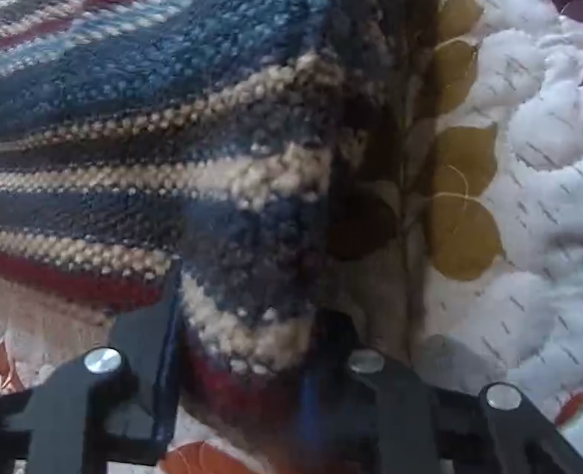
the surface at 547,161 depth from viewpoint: 10.1 cm
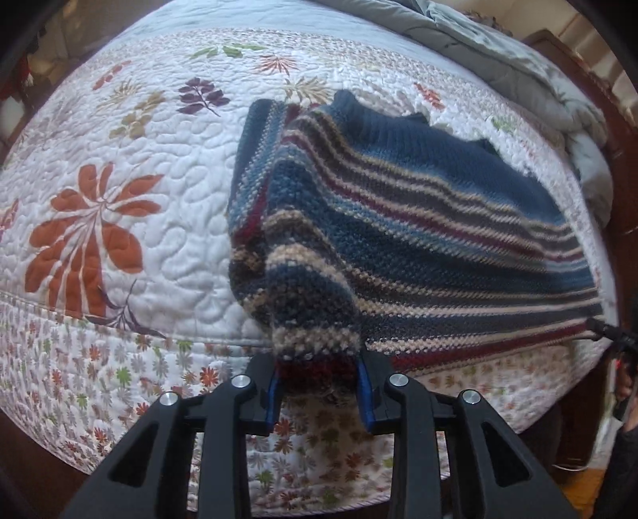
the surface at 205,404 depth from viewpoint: 6.3 cm
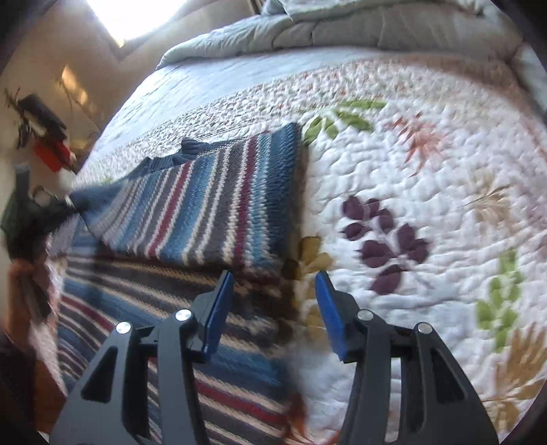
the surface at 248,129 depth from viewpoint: 30.0 cm
